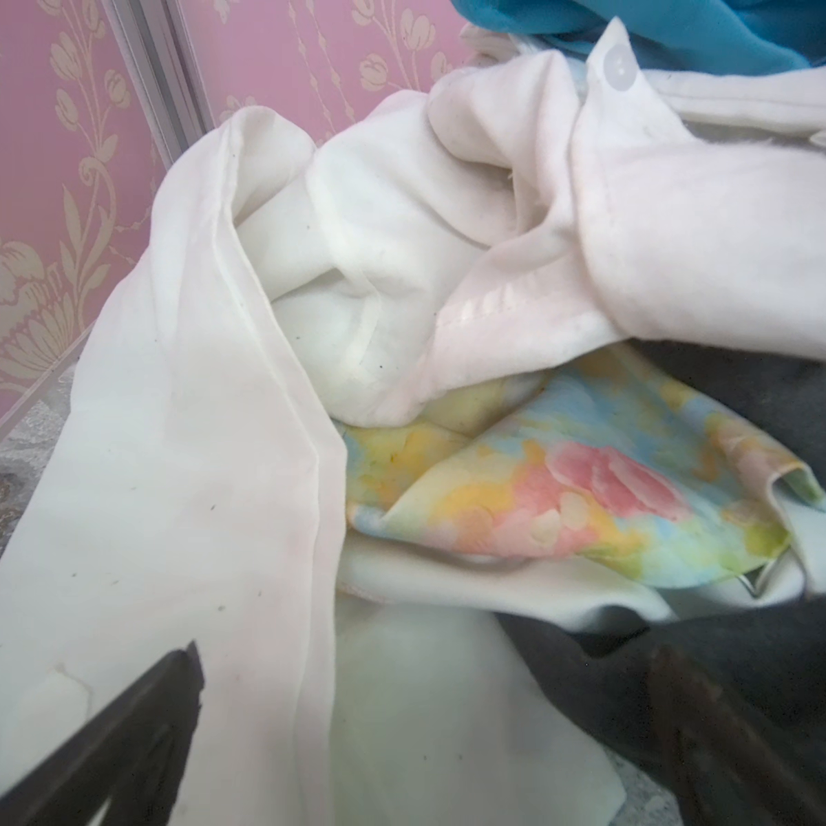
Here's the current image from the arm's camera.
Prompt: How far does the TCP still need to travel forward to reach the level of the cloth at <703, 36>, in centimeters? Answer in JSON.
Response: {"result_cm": 13.8}

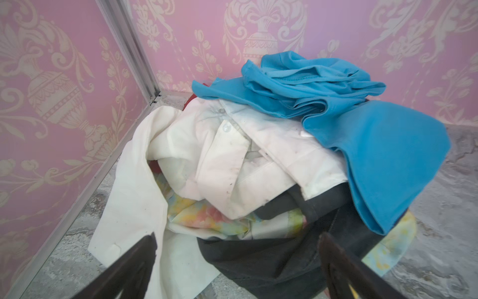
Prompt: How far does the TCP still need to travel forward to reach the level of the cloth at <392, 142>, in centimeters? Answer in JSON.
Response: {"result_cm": 10.6}

